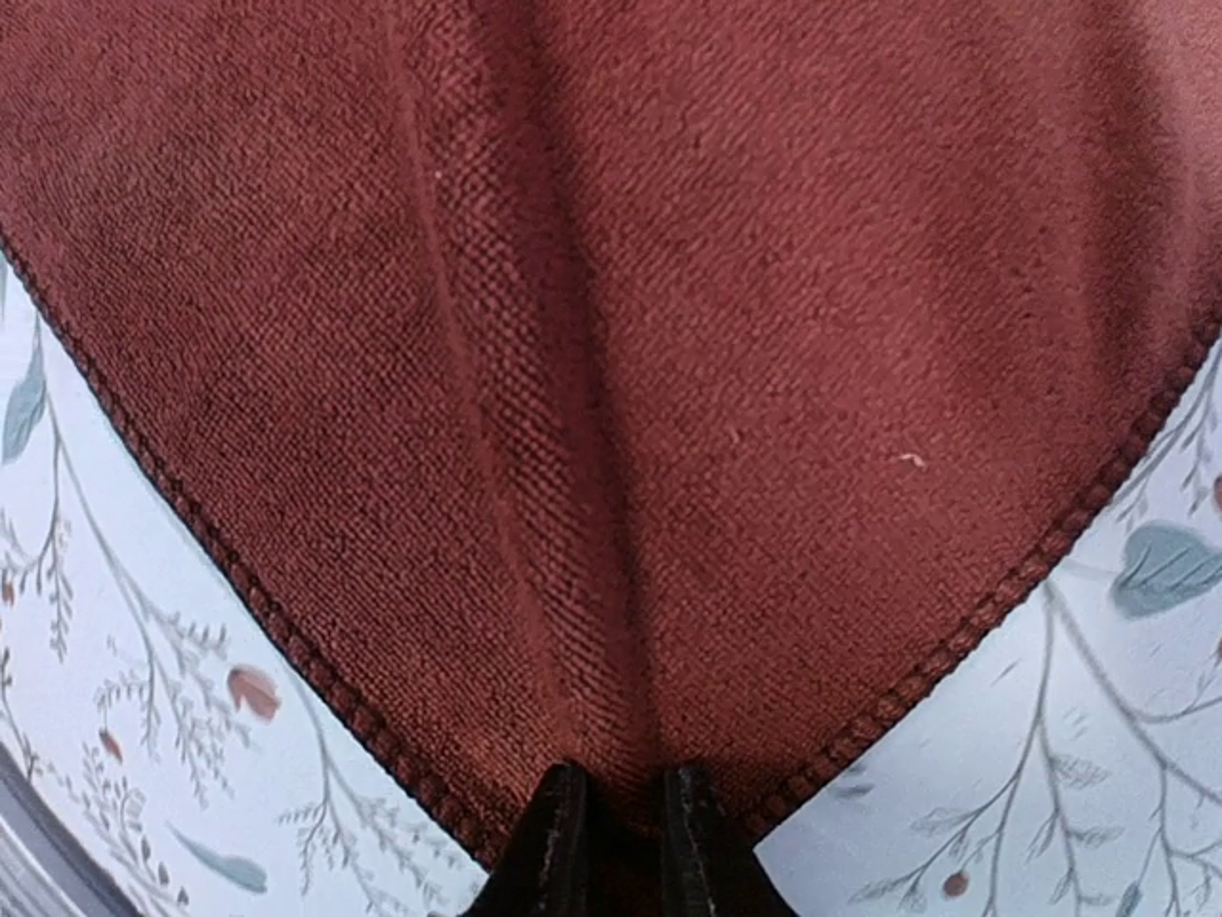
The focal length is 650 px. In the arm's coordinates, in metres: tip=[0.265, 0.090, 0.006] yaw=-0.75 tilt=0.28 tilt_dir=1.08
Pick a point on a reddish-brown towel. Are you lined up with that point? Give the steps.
Reddish-brown towel: at (625, 381)
Going straight down, the gripper lands at: (622, 787)
Gap right in the picture ≈ 0.002 m
Gap up in the picture ≈ 0.062 m
Picture right, in the arm's axes = (cos(yaw), sin(yaw)) = (cos(-0.75), sin(-0.75)) = (0.732, -0.682)
Picture up, in the arm's axes = (-sin(yaw), cos(yaw)) = (0.682, 0.732)
Move = gap right × picture right + gap up × picture up = 0.002 × (0.732, -0.682) + 0.062 × (0.682, 0.732) = (0.044, 0.044) m
Goal = tip + move = (0.265, 0.090) + (0.044, 0.044) = (0.309, 0.134) m
Distance to move = √(0.044² + 0.044²) = 0.062 m
Lined up (within 0.02 m)? 0.062 ≥ 0.02, so no
